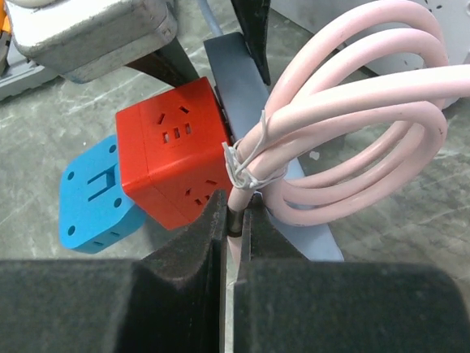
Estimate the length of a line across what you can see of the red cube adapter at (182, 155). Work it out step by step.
Real span ≈ 5.8 cm
Endpoints: (121, 179), (228, 138)
Span in pixels = √((228 − 121)² + (179 − 138)²) = 115 px
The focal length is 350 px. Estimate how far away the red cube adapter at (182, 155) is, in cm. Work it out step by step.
Depth = focal length × real span / span in pixels = 350 × 5.8 / 115 = 17.7 cm
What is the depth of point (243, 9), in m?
0.175
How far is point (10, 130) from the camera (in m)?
0.360
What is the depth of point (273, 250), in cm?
8.5
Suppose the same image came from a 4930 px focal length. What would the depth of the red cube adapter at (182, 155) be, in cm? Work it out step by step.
Depth = focal length × real span / span in pixels = 4930 × 5.8 / 115 = 248.6 cm
